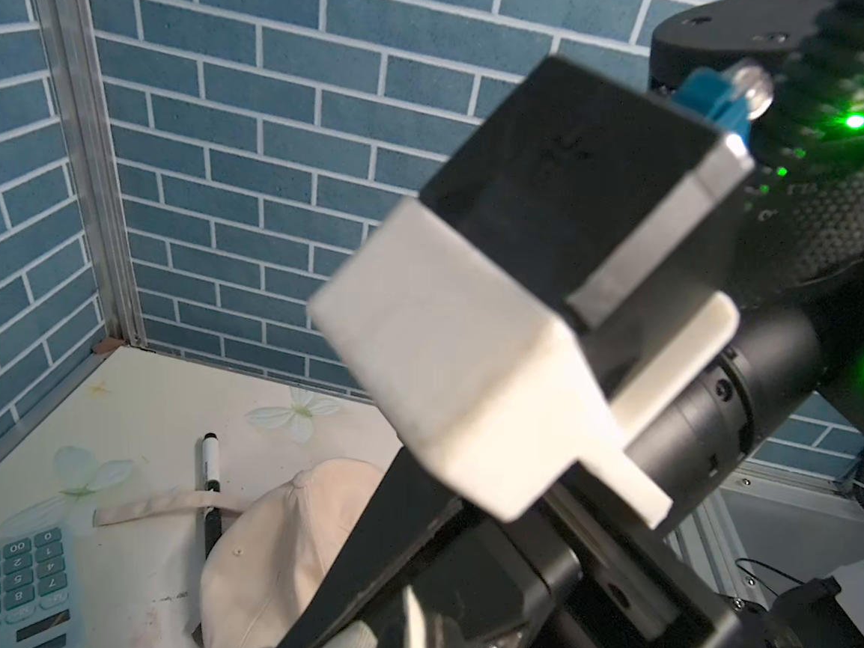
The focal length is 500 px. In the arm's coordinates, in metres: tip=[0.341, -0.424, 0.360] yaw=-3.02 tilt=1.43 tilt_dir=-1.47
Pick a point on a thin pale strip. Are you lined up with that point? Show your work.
Thin pale strip: at (417, 626)
Going straight down, the gripper lands at: (416, 627)
Offset right in the picture ≈ -0.001 m
Offset up in the picture ≈ -0.004 m
Picture right, in the arm's axes = (cos(yaw), sin(yaw)) = (cos(-3.02), sin(-3.02)) = (-0.993, -0.121)
Picture up, in the arm's axes = (-sin(yaw), cos(yaw)) = (0.121, -0.993)
Move = offset right × picture right + offset up × picture up = -0.001 × (-0.993, -0.121) + (-0.004) × (0.121, -0.993) = (0.001, 0.004) m
Goal = tip + move = (0.341, -0.424) + (0.001, 0.004) = (0.342, -0.420) m
Distance to move = √(0.001² + 0.004²) = 0.004 m
Lined up (within 0.02 m)? 0.004 < 0.02, so yes
